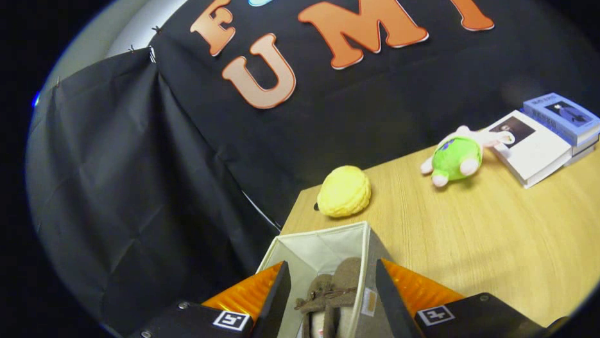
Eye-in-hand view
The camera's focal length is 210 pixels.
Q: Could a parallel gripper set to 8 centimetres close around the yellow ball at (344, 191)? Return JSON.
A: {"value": false}
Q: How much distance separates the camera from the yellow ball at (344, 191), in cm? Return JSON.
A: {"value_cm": 52.9}
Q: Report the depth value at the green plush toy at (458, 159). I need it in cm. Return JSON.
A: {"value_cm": 39.4}
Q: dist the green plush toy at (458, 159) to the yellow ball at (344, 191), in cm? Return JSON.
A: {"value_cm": 28.9}
